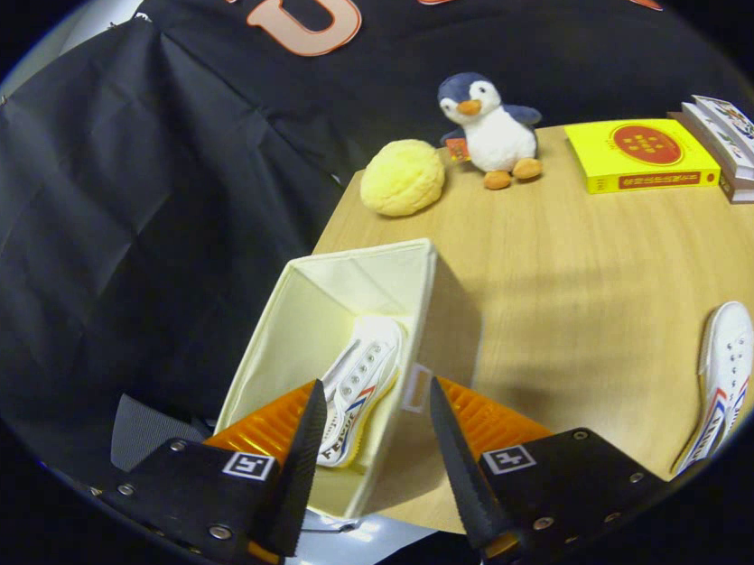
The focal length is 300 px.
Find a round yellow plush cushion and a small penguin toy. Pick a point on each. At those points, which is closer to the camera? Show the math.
Round yellow plush cushion: at (404, 176), depth: about 46.7 cm
Small penguin toy: at (496, 124), depth: about 39.2 cm
Comparison: 39.2 < 46.7
Closer to the camera: small penguin toy
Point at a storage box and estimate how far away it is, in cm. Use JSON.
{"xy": [392, 280], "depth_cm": 29.2}
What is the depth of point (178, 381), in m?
0.709
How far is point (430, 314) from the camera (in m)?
0.204
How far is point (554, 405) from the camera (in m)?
0.223
